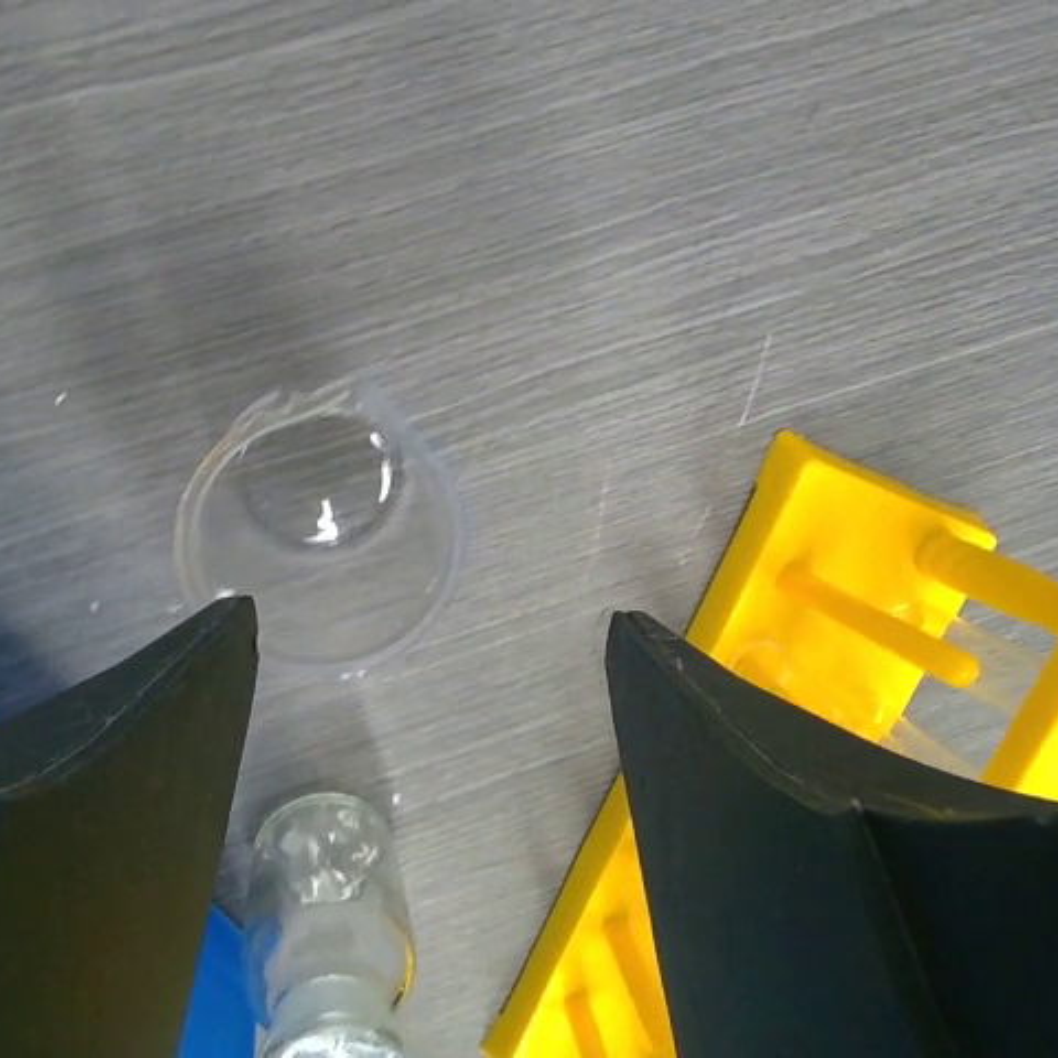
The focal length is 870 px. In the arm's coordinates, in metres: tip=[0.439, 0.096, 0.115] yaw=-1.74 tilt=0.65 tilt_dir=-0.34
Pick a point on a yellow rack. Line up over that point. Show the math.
Yellow rack: pixel (865, 671)
Spot straight below the gripper: (389, 511)
Offset right in the picture ~ 0.147 m
Offset up in the picture ~ -0.052 m
Picture right, in the arm's axes = (cos(yaw), sin(yaw)) = (cos(-1.74), sin(-1.74)) = (-0.168, -0.986)
Picture up, in the arm's axes = (-sin(yaw), cos(yaw)) = (0.986, -0.168)
Move = offset right * picture right + offset up * picture up = 0.147 * (-0.168, -0.986) + (-0.052) * (0.986, -0.168) = (-0.076, -0.136) m
Goal = tip + move = (0.439, 0.096) + (-0.076, -0.136) = (0.363, -0.040) m
Distance to move = sqrt((-0.076)**2 + (-0.136)**2) = 0.156 m
Lined up before the move (within 0.02 m)? 0.156 >= 0.02, so no
